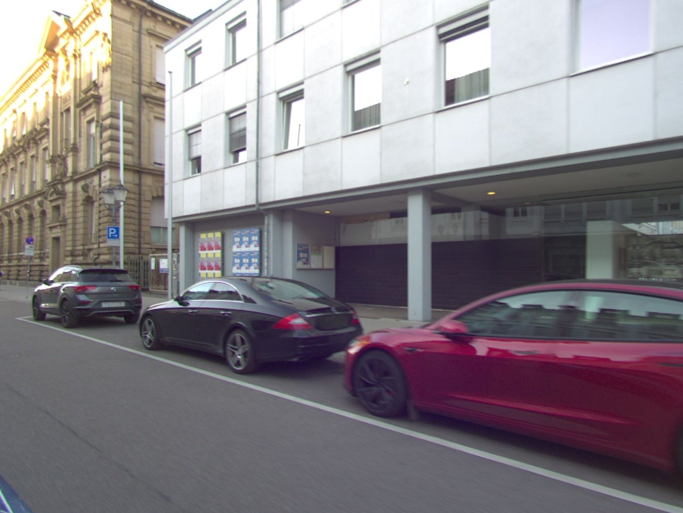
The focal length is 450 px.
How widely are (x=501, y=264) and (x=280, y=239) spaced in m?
7.76

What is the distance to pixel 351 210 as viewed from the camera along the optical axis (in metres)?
15.9

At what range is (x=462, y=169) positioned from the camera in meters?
10.7

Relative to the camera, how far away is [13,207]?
42008 millimetres

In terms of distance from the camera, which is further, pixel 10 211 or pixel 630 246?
pixel 10 211

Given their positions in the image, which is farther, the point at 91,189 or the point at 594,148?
the point at 91,189

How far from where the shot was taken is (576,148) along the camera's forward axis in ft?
29.4

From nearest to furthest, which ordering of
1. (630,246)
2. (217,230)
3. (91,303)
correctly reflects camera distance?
(91,303)
(630,246)
(217,230)

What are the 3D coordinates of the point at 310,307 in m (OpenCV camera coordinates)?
(-0.44, 0.70, 6.40)

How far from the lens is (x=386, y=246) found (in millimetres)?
16045

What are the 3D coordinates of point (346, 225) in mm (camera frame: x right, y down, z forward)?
(231, -1170, 17690)

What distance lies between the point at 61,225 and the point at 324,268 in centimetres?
2291

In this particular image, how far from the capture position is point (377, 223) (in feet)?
54.8

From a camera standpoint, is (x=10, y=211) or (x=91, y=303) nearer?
(x=91, y=303)

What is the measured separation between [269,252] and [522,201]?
28.4 feet

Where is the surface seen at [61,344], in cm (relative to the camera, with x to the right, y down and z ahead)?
(-560, 172, 912)

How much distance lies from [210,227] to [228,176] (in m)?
3.33

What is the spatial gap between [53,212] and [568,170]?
113 ft

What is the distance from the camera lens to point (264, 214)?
16.2 meters

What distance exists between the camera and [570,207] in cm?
1413

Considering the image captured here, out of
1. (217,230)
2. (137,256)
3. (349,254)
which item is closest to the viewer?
(349,254)

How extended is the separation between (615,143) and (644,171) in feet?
5.86

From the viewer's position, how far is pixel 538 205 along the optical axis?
1425 centimetres
